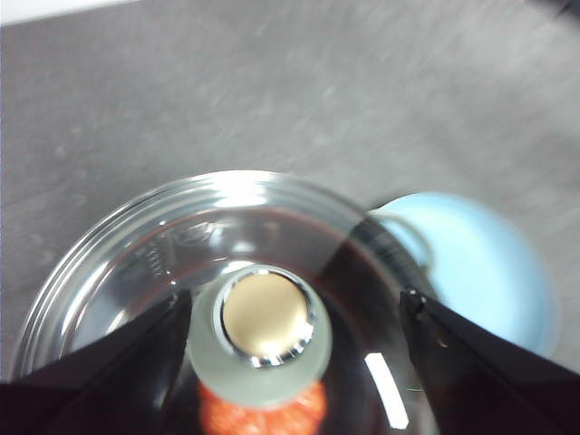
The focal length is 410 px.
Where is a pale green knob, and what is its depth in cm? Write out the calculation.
Location: (262, 331)
Edges: (233, 286), (301, 346)
Span in the image = sqrt((301 - 233)**2 + (346 - 286)**2) = 91 px
Real span ~ 4.1 cm
Depth = focal length * real span / span in the image = 410 * 4.1 / 91 = 18.5 cm
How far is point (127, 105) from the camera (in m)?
0.485
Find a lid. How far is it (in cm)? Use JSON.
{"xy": [172, 255], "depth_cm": 26.9}
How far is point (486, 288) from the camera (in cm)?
42.9
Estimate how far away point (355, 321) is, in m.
0.306
